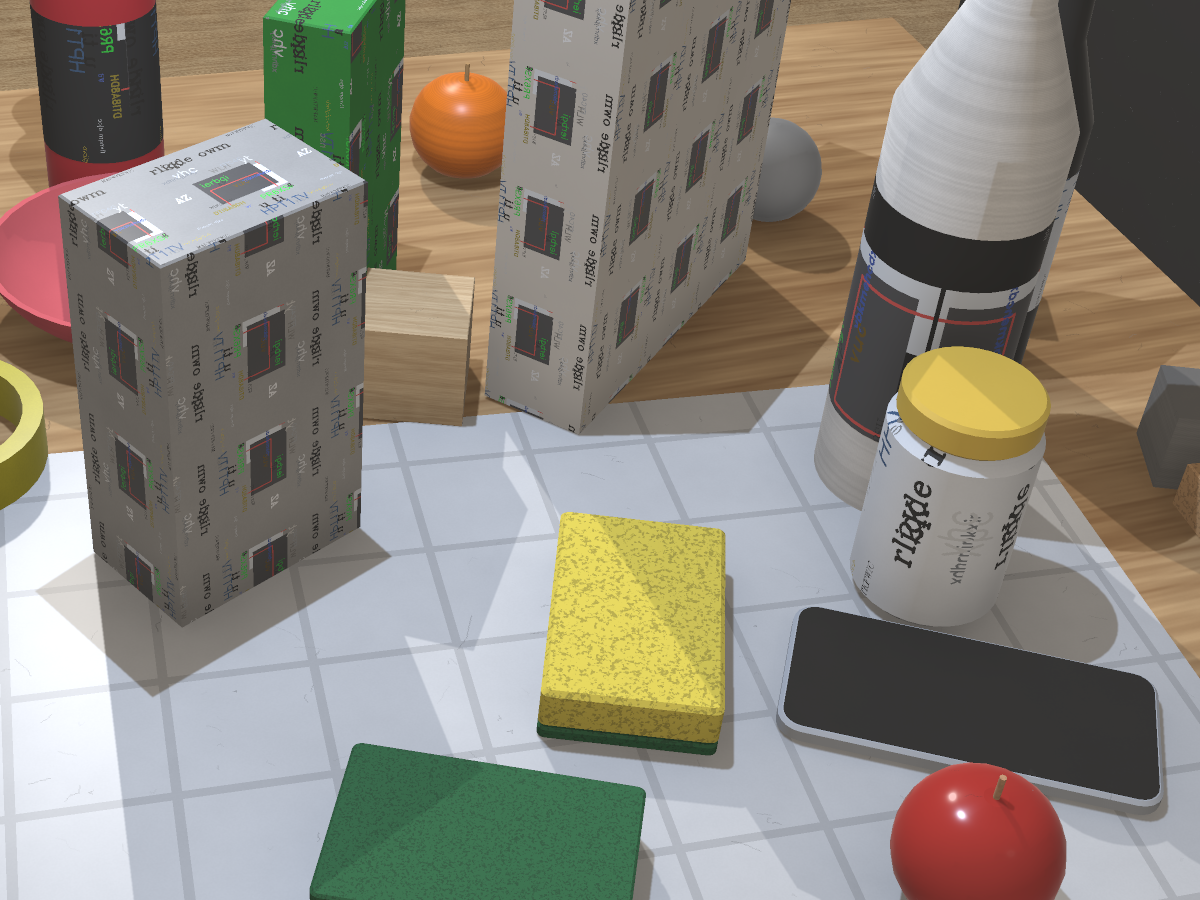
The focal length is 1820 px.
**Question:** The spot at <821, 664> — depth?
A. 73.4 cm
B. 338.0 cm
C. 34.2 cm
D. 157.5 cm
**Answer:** A

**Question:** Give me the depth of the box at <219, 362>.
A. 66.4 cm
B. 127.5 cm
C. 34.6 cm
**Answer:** A

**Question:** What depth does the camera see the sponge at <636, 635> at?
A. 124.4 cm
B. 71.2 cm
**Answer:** B

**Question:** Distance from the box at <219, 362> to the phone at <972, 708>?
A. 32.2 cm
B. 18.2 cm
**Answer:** A

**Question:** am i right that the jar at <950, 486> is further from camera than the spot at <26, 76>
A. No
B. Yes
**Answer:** A

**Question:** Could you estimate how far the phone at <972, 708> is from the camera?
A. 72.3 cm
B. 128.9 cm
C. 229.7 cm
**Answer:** A

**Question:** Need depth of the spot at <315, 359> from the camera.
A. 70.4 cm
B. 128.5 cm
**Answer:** A

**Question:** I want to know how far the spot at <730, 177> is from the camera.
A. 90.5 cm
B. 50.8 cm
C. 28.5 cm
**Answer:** A

